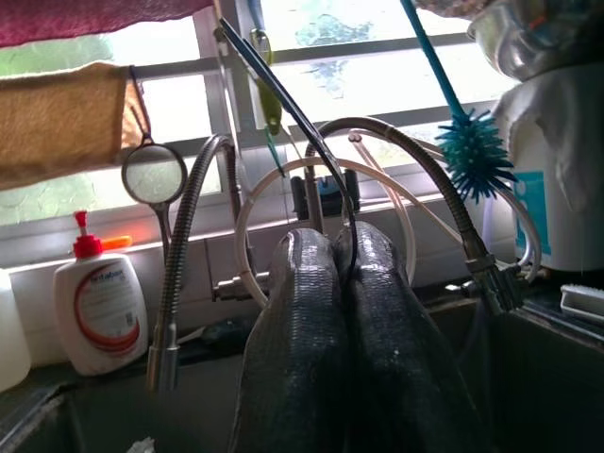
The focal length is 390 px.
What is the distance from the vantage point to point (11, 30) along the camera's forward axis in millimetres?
423

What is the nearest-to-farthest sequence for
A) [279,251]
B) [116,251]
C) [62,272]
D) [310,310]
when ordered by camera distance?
1. [310,310]
2. [279,251]
3. [62,272]
4. [116,251]

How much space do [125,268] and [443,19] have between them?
56.2 cm

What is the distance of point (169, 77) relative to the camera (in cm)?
48.4

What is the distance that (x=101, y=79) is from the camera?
454 millimetres

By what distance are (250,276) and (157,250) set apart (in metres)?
0.139

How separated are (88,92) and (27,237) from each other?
227 millimetres

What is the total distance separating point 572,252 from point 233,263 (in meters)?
0.393

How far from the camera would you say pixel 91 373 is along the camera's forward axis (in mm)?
412

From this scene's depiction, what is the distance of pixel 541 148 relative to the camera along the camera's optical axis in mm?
423

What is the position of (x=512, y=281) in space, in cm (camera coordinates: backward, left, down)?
(-33.6, -18.8, 5.3)

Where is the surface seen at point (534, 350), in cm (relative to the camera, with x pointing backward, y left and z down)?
(-40.1, -24.9, 13.9)

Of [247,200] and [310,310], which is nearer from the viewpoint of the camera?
[310,310]

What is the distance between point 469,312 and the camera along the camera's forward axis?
0.480m

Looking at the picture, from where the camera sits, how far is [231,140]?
425 mm

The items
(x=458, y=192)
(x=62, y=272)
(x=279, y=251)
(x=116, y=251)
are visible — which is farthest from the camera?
(x=116, y=251)

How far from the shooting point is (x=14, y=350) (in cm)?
42.8

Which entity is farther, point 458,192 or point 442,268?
point 442,268

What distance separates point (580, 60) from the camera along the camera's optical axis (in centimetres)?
39.8

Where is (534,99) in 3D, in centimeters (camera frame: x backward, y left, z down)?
(-41.5, -25.7, -13.9)

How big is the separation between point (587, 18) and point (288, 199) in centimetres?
37.7

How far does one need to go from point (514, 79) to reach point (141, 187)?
0.484 metres

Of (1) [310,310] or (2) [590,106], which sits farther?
(2) [590,106]
